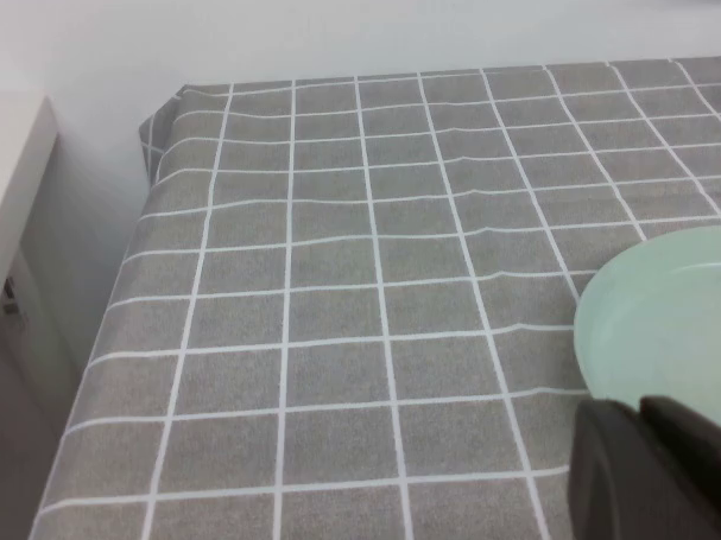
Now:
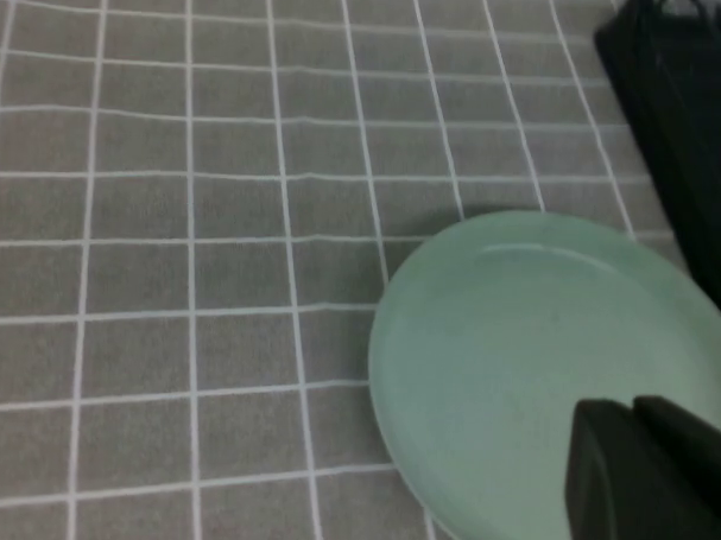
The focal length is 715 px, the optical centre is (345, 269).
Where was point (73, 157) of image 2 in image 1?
[273, 233]
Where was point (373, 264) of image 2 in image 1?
[563, 293]
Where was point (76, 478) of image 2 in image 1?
[283, 473]
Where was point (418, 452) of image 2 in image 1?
hidden
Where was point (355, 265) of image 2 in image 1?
[544, 293]
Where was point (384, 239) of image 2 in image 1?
[570, 273]
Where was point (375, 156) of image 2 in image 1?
[548, 212]
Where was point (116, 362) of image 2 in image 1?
[318, 378]
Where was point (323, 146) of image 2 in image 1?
[496, 209]
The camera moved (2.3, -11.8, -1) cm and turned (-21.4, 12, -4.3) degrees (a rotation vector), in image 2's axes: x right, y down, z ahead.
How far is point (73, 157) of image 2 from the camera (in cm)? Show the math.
Same point in image 1: (273, 233)
Lens distortion: small
With the camera's turn undone = (273, 233) rotated by (21.4, -12, 4.3) degrees = (113, -76)
Disparity in y = -76 - 157 = -233 px
Pixels from centre = -76 - 269 = -345 px
Depth = (focal length · move down - pixels from centre · move ahead) / disparity = (715 · (-11.8) - (-345) · (-1)) / (-233) = (-8437 - 345) / (-233) = -8782 / (-233) = 37.7 cm
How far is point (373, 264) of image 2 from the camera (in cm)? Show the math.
Same point in image 1: (563, 293)
Lens distortion: small
With the camera's turn undone = (563, 293) rotated by (21.4, -12, 4.3) degrees = (421, 32)
Disparity in y = 32 - 264 = -232 px
Pixels from centre = 32 - 269 = -237 px
Depth = (focal length · move down - pixels from centre · move ahead) / disparity = (715 · (-11.8) - (-237) · (-1)) / (-232) = (-8437 - 237) / (-232) = -8674 / (-232) = 37.4 cm
